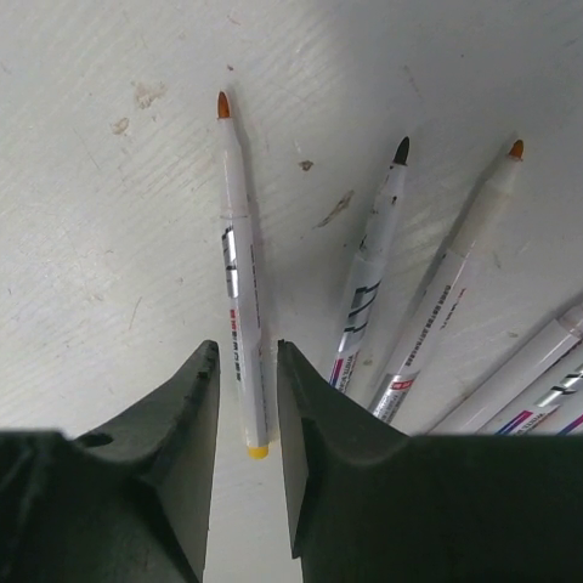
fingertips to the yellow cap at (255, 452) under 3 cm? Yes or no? No.
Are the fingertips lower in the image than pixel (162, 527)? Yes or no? No.
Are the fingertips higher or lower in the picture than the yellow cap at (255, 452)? Higher.
